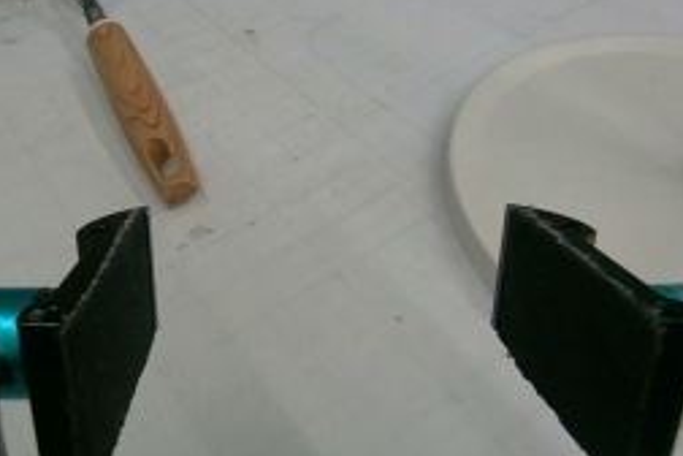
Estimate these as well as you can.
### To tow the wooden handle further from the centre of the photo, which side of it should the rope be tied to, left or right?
left

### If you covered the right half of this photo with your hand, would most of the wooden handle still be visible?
yes

